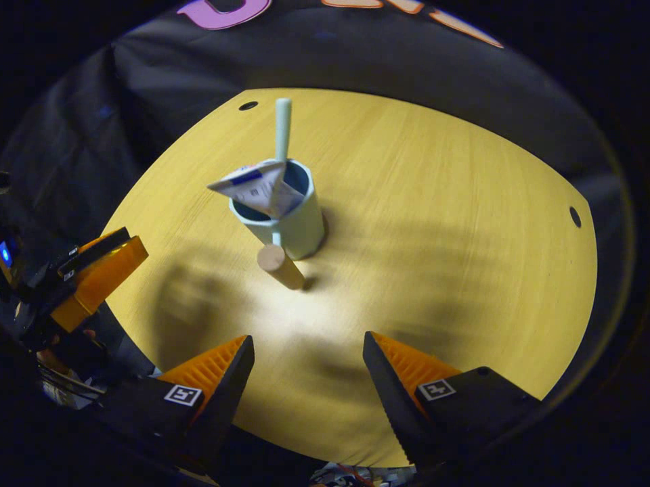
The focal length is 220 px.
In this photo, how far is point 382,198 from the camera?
0.917 ft

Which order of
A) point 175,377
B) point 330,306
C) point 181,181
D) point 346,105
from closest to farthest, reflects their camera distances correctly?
point 175,377
point 330,306
point 181,181
point 346,105

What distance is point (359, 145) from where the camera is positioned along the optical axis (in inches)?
12.87

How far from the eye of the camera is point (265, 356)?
21.5cm

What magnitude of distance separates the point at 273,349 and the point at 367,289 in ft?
0.44

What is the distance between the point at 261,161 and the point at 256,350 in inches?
13.09

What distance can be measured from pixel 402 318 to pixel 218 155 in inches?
17.65

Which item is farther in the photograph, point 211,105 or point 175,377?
point 211,105

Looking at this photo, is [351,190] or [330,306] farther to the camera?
[351,190]

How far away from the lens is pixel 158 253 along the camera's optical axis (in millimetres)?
292

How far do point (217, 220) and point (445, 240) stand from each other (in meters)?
0.32

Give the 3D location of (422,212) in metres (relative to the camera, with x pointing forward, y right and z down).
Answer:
(0.263, 0.129, -0.046)

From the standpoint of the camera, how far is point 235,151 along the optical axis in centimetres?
36.6

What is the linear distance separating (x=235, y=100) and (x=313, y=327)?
70.8 centimetres

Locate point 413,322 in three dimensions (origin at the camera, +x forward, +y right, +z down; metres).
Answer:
(0.211, 0.099, 0.097)

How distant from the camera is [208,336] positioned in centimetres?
23.1

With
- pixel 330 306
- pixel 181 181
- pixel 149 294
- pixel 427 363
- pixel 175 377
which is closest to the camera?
pixel 175 377

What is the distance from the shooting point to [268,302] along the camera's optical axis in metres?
0.24

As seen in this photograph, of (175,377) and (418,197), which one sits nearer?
(175,377)

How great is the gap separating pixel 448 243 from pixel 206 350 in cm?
34.8

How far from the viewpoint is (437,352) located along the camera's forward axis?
19.0 cm

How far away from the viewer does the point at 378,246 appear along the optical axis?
0.25 m

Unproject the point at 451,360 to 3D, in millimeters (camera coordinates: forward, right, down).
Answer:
(181, 148, 146)
